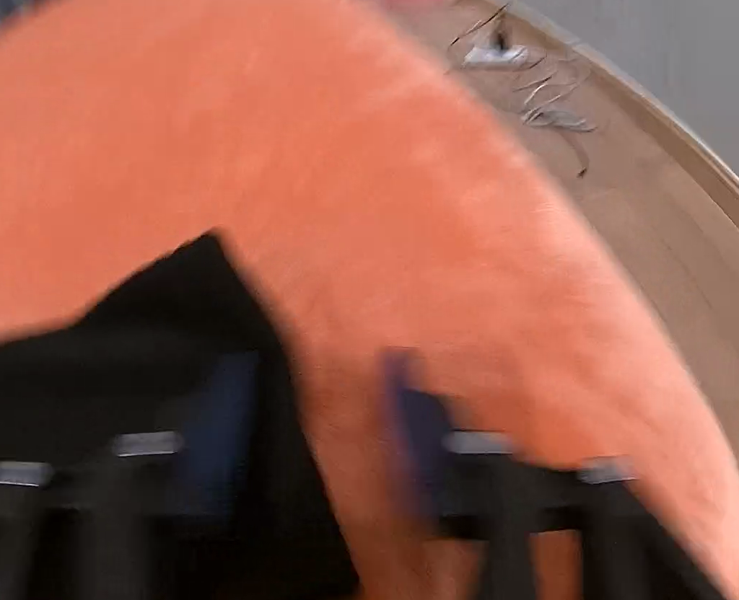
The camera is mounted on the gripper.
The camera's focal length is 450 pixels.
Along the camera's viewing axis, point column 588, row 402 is 0.131 m out.
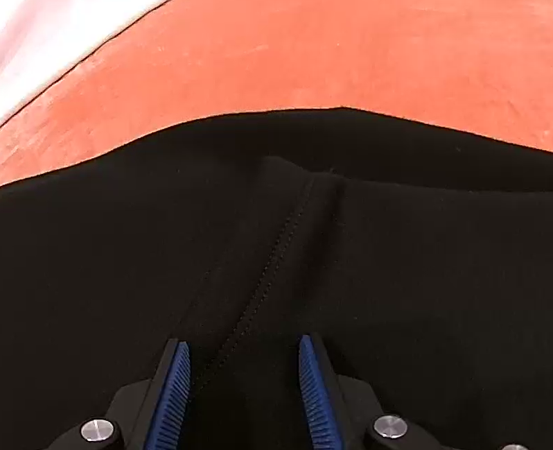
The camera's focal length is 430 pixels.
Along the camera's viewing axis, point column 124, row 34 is 0.596 m out.
